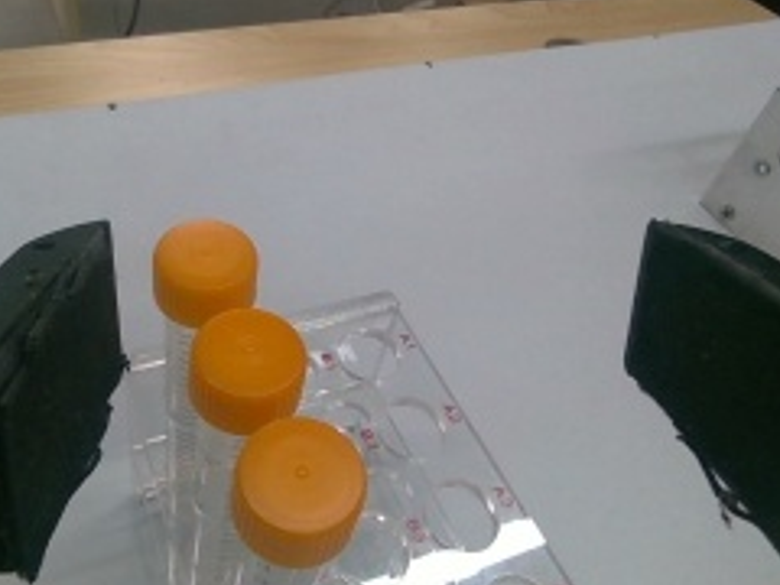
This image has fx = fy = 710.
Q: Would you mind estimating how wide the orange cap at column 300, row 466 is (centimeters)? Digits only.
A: 1.9
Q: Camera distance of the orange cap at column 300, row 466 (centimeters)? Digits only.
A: 10.9
